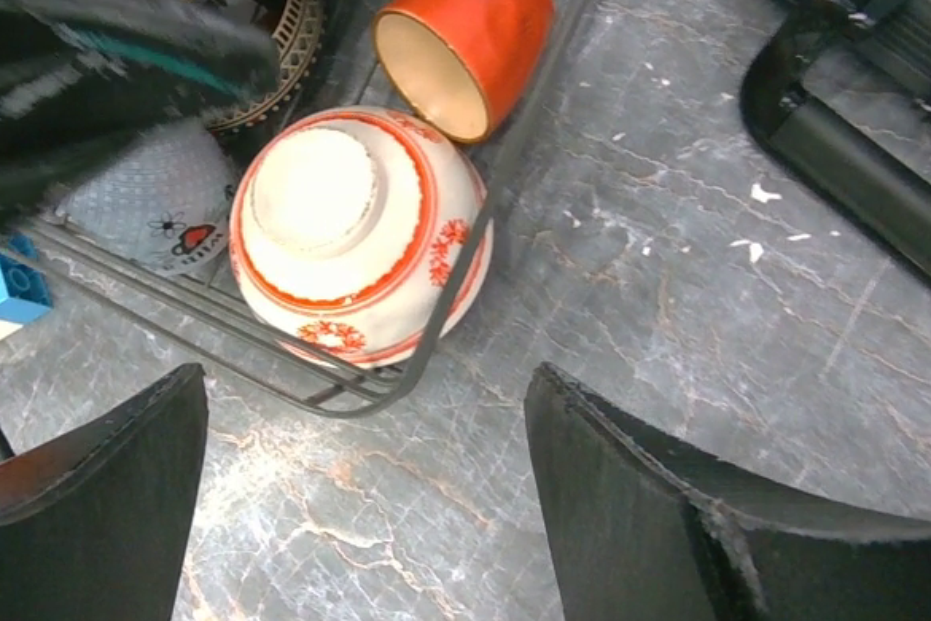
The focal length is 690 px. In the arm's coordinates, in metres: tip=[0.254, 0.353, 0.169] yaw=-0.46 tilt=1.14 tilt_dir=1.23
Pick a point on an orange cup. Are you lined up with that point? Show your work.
Orange cup: pixel (463, 29)
Going straight down, the gripper lands at: (461, 420)
Gap right in the image ≈ 0.015 m
Gap up in the image ≈ 0.136 m
Image right, in the arm's axes = (cos(yaw), sin(yaw)) = (cos(-0.46), sin(-0.46)) = (0.896, -0.444)
Image up, in the arm's axes = (-sin(yaw), cos(yaw)) = (0.444, 0.896)
Move = gap right × image right + gap up × image up = 0.015 × (0.896, -0.444) + 0.136 × (0.444, 0.896) = (0.074, 0.115) m
Goal = tip + move = (0.254, 0.353) + (0.074, 0.115) = (0.328, 0.468) m
Length of the move = √(0.074² + 0.115²) = 0.137 m
Lined up (within 0.02 m)? 0.137 ≥ 0.02, so no
